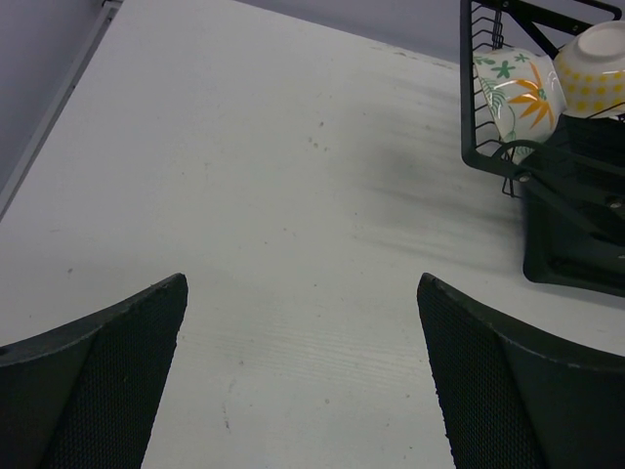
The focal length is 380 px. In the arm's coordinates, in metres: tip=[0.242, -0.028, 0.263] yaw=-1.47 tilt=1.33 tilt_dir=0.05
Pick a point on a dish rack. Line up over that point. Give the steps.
Dish rack: pixel (569, 175)
Where the gripper would land: (255, 382)
Gap right in the picture ≈ 0.253 m
Gap up in the picture ≈ 0.157 m
Picture right, in the arm's axes = (cos(yaw), sin(yaw)) = (cos(-1.47), sin(-1.47)) = (0.101, -0.995)
Picture up, in the arm's axes = (-sin(yaw), cos(yaw)) = (0.995, 0.101)
Move = gap right * picture right + gap up * picture up = 0.253 * (0.101, -0.995) + 0.157 * (0.995, 0.101) = (0.182, -0.236) m
New position = tip + move = (0.242, -0.028) + (0.182, -0.236) = (0.424, -0.264) m
Length of the move = sqrt(0.182^2 + (-0.236)^2) = 0.298 m
Lined up before moving (within 0.02 m)? 0.298 >= 0.02, so no
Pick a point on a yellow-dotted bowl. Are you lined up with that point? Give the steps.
Yellow-dotted bowl: pixel (589, 65)
Where the gripper would land: (255, 382)
Gap right in the picture ≈ 0.319 m
Gap up in the picture ≈ 0.302 m
Picture right, in the arm's axes = (cos(yaw), sin(yaw)) = (cos(-1.47), sin(-1.47)) = (0.101, -0.995)
Picture up, in the arm's axes = (-sin(yaw), cos(yaw)) = (0.995, 0.101)
Move = gap right * picture right + gap up * picture up = 0.319 * (0.101, -0.995) + 0.302 * (0.995, 0.101) = (0.333, -0.287) m
New position = tip + move = (0.242, -0.028) + (0.333, -0.287) = (0.575, -0.315) m
Length of the move = sqrt(0.333^2 + (-0.287)^2) = 0.440 m
Lined up (within 0.02 m)? 0.440 >= 0.02, so no
